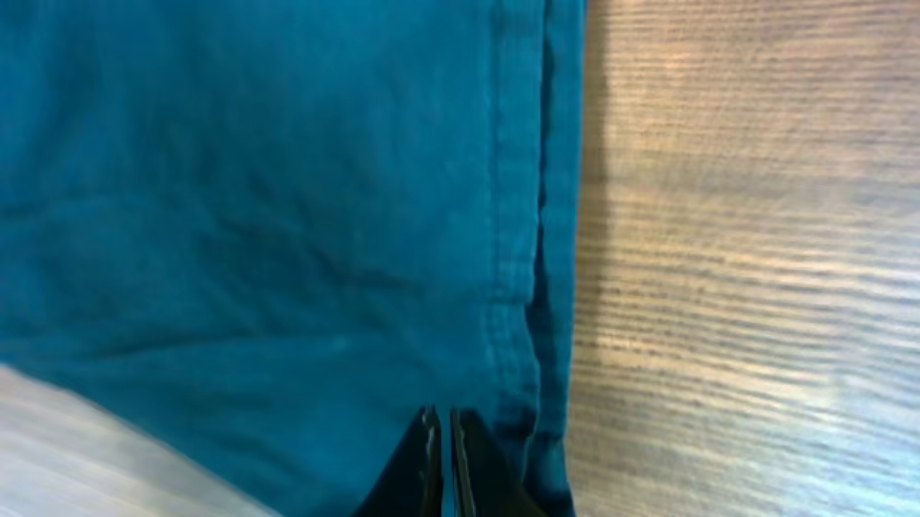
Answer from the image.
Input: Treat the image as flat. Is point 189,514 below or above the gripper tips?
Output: below
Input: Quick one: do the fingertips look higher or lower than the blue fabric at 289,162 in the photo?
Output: lower
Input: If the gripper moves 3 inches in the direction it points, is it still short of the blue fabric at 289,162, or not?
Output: no
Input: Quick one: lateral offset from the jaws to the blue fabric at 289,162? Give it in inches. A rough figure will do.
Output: left by 2
